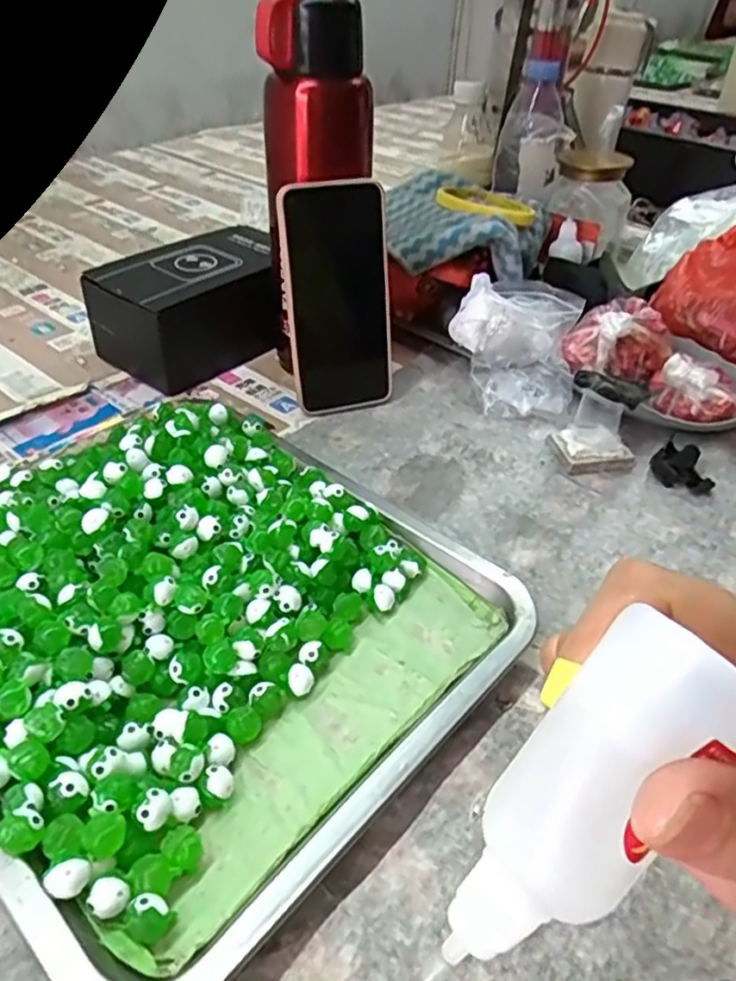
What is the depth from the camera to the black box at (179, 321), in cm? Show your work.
Edges: (93, 343), (276, 287)
True span across the view ≈ 16.6 cm
Span in the image = sqrt((276 - 93)^2 + (343 - 287)^2) = 191 px
Focal length ≈ 680 px
Depth = focal length * true span / span in the image = 680 * 16.6 / 191 = 59.1 cm
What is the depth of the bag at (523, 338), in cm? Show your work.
Edges: (515, 283), (515, 418)
True span across the view ≈ 11.1 cm
Span in the image = 418 - 283 = 135 px
Depth = focal length * true span / span in the image = 680 * 11.1 / 135 = 55.9 cm
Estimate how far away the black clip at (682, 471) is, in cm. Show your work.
Edges: (649, 461), (715, 485)
True span across the view ≈ 4.9 cm
Span in the image = sqrt((715 - 649)^2 + (485 - 461)^2) = 70 px
Depth = focal length * true span / span in the image = 680 * 4.9 / 70 = 47.6 cm
